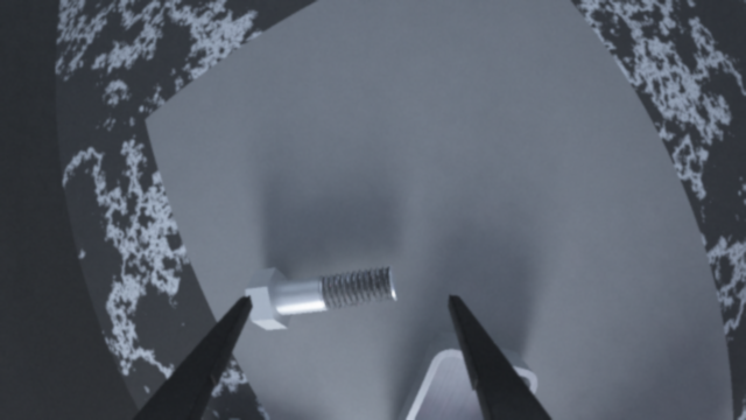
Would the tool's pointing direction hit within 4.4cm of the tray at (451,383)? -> No
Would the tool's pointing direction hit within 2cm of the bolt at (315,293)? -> No
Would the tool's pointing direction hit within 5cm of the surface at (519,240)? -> No
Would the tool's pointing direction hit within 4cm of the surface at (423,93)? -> No
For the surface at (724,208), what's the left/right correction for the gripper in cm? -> 27.5cm to the right
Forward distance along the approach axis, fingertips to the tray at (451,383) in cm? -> Around 3.3cm
